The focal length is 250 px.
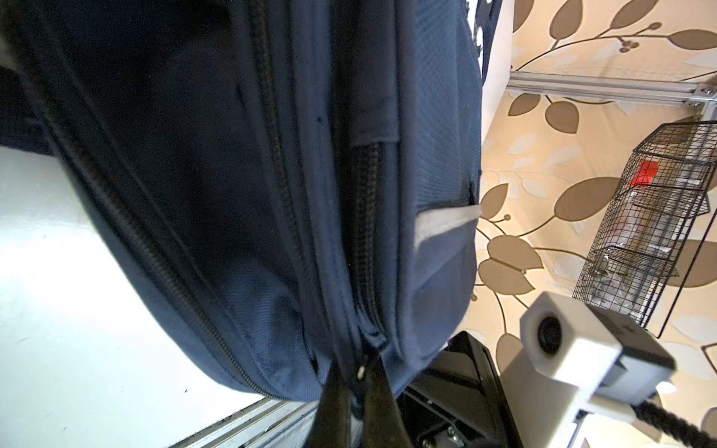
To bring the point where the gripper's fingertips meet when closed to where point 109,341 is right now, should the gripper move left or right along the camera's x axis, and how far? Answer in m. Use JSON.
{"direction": "left", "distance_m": 0.135}

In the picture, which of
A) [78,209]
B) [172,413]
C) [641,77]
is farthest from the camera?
[641,77]

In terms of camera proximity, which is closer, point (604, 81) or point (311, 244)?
point (311, 244)

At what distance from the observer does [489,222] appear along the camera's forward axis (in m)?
0.712

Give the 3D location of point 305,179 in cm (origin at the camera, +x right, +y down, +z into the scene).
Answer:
(-1.5, -1.1, 6.9)

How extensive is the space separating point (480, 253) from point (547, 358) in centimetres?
62.8

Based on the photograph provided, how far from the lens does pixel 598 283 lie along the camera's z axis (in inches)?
18.92

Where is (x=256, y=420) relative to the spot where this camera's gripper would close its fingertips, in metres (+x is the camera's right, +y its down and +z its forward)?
(-0.110, 0.148, 0.175)

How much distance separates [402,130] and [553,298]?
0.146m

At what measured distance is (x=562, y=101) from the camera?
0.672 m

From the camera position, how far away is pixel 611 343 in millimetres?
121

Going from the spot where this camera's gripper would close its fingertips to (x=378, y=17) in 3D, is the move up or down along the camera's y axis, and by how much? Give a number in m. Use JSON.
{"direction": "up", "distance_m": 0.097}

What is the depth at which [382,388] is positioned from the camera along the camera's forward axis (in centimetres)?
7.2

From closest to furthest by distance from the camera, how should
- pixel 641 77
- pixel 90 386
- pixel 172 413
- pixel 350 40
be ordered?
pixel 350 40, pixel 90 386, pixel 172 413, pixel 641 77

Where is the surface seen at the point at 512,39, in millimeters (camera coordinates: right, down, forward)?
(365, -410, 593)

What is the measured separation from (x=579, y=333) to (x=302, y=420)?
1.194 feet

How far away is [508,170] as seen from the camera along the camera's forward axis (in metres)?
0.710

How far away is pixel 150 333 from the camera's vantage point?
0.152m

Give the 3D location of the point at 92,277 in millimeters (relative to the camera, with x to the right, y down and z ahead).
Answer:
(-130, 25, 121)

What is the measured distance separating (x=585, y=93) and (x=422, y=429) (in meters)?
0.845

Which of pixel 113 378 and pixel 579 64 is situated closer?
pixel 113 378

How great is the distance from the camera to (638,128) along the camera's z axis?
23.20 inches

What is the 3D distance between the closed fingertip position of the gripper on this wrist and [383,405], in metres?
0.029

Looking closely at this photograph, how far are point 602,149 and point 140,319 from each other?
897 mm

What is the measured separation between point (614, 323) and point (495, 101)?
65.6 centimetres

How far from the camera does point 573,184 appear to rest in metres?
0.633

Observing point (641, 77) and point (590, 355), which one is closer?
point (590, 355)
